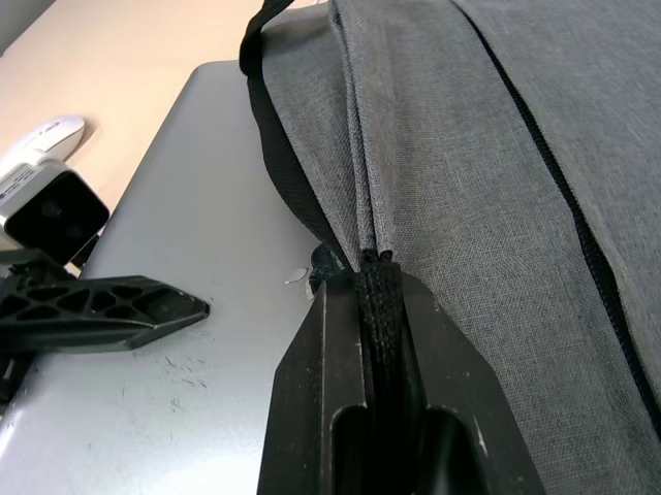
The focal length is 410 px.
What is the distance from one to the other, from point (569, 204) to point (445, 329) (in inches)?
2.56

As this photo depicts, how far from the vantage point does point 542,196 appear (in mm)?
111

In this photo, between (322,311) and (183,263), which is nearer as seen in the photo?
(322,311)

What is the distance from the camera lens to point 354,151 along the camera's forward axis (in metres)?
0.103

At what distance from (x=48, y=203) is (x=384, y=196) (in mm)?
167

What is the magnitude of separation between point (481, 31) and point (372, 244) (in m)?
0.128

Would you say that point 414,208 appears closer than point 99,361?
Yes

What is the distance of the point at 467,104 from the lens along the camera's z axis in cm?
13.7

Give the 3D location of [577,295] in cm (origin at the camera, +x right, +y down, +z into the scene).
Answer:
(5.9, 1.1, 9.5)

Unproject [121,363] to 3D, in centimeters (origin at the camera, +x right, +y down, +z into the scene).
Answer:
(-7.3, 4.1, 14.1)

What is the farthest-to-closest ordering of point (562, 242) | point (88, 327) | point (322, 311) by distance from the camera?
point (88, 327)
point (562, 242)
point (322, 311)

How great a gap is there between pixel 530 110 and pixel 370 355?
0.346 feet

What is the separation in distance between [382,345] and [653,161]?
0.103 meters

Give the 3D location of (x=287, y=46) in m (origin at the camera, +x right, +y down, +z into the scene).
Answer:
(-0.017, -0.079, 0.158)

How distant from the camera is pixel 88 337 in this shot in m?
0.133

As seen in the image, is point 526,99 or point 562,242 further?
point 526,99

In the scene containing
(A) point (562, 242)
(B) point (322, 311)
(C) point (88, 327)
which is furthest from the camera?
(C) point (88, 327)

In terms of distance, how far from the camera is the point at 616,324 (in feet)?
0.296

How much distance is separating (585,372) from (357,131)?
7.7cm

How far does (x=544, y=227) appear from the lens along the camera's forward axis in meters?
0.105

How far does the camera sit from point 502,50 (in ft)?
0.509

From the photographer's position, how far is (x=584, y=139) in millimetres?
122

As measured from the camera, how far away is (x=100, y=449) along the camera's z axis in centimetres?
12.4
